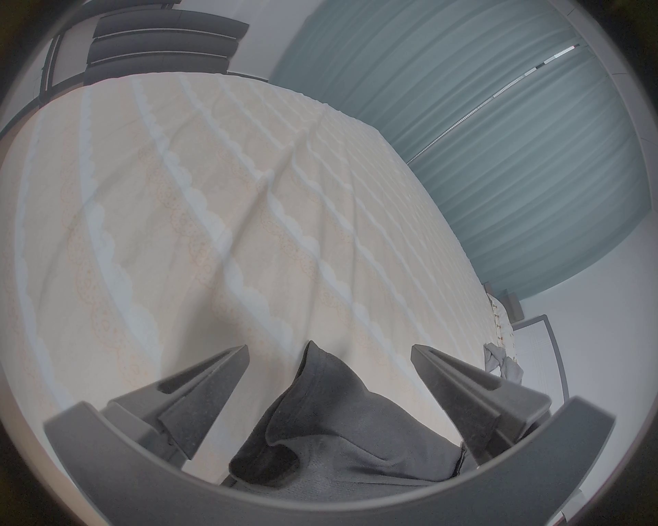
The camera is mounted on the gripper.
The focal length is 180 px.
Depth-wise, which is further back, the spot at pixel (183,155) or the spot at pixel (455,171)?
spot at pixel (455,171)
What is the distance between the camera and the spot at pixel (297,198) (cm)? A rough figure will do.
20
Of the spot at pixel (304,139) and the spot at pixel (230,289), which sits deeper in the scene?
spot at pixel (304,139)
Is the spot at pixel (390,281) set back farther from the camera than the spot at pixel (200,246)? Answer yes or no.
Yes
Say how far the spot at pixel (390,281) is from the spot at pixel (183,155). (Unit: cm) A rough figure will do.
29
